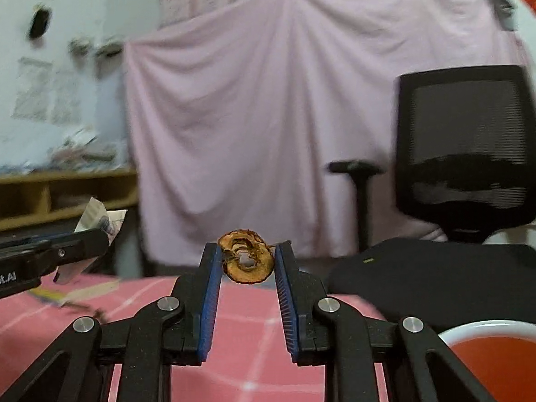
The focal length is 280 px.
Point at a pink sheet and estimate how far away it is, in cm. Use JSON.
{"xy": [245, 98], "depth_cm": 111.0}
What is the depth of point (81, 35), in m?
1.216
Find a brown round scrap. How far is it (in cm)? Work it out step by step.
Pixel: (247, 256)
Opposite edges: (240, 229), (253, 283)
Size in pixels = √((253 - 240)² + (283 - 229)²) = 56 px
True size ≈ 2.6 cm
Distance = focal length · true size / size in pixels = 280 · 2.6 / 56 = 13.0 cm
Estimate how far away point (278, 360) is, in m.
0.233
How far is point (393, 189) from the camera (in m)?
0.726
